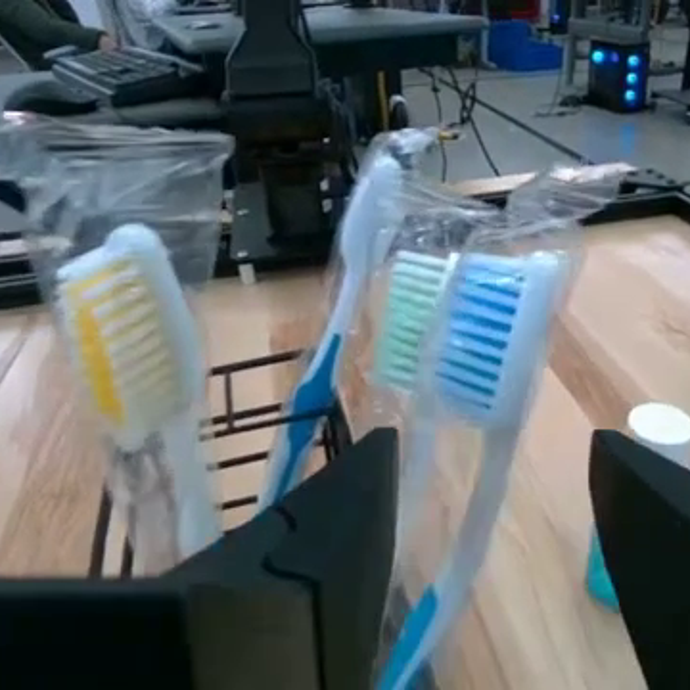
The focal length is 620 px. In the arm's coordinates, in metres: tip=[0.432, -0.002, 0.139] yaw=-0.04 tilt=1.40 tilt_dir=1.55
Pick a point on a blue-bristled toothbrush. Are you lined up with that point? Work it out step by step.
Blue-bristled toothbrush: at (505, 288)
Where the gripper would land, going straight down: (494, 453)
Gap right in the image ≈ 0.002 m
Gap up in the image ≈ 0.002 m
Image right, in the arm's axes = (cos(yaw), sin(yaw)) = (cos(-0.04), sin(-0.04)) = (0.999, -0.040)
Image up, in the arm's axes = (-sin(yaw), cos(yaw)) = (0.040, 0.999)
Move = gap right · image right + gap up · image up = 0.002 · (0.999, -0.040) + 0.002 · (0.040, 0.999) = (0.002, 0.002) m
Goal = tip + move = (0.432, -0.002) + (0.002, 0.002) = (0.434, 0.000) m
Distance to move = √(0.002² + 0.002²) = 0.003 m
Lined up (within 0.02 m)? 0.003 < 0.02, so yes
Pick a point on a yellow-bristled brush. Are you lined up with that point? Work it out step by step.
Yellow-bristled brush: at (125, 317)
Where the gripper would land, going straight down: (494, 453)
Gap right in the image ≈ -0.055 m
Gap up in the image ≈ -0.002 m
Image right, in the arm's axes = (cos(yaw), sin(yaw)) = (cos(-0.04), sin(-0.04)) = (0.999, -0.040)
Image up, in the arm's axes = (-sin(yaw), cos(yaw)) = (0.040, 0.999)
Move = gap right · image right + gap up · image up = -0.055 · (0.999, -0.040) + (-0.002) · (0.040, 0.999) = (-0.055, 0.000) m
Goal = tip + move = (0.432, -0.002) + (-0.055, 0.000) = (0.377, -0.002) m
Distance to move = √((-0.055)² + 0.000²) = 0.055 m
Lined up (within 0.02 m)? 0.055 ≥ 0.02, so no
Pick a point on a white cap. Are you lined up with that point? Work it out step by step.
White cap: at (658, 422)
Where the gripper would land, going straight down: (494, 453)
Gap right in the image ≈ 0.062 m
Gap up in the image ≈ 0.087 m
Image right, in the arm's axes = (cos(yaw), sin(yaw)) = (cos(-0.04), sin(-0.04)) = (0.999, -0.040)
Image up, in the arm's axes = (-sin(yaw), cos(yaw)) = (0.040, 0.999)
Move = gap right · image right + gap up · image up = 0.062 · (0.999, -0.040) + 0.087 · (0.040, 0.999) = (0.065, 0.084) m
Goal = tip + move = (0.432, -0.002) + (0.065, 0.084) = (0.497, 0.082) m
Distance to move = √(0.065² + 0.084²) = 0.106 m
Lined up (within 0.02 m)? 0.106 ≥ 0.02, so no
